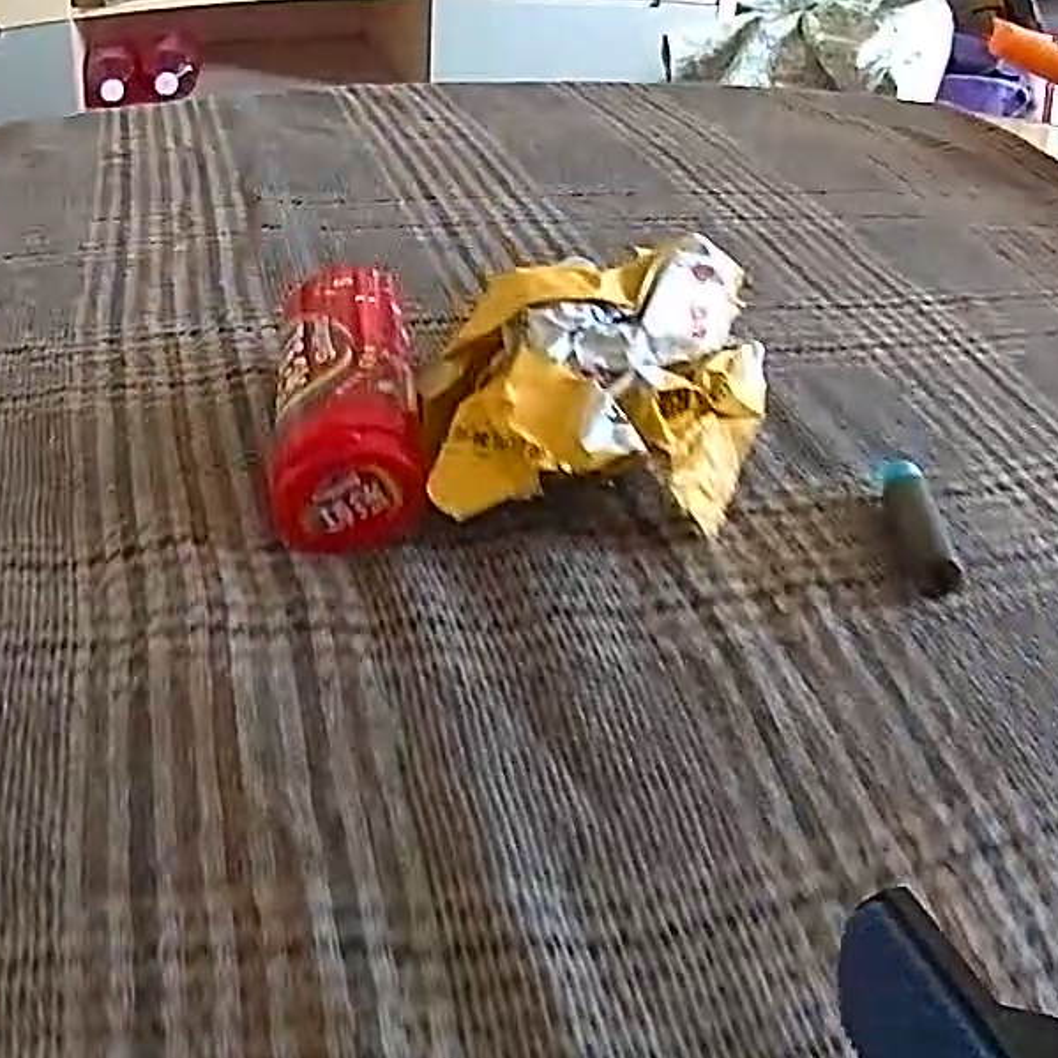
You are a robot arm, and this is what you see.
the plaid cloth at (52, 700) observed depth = 20.7 cm
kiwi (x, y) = Not visible
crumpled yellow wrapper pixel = (599, 391)
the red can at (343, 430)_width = 3.2 cm
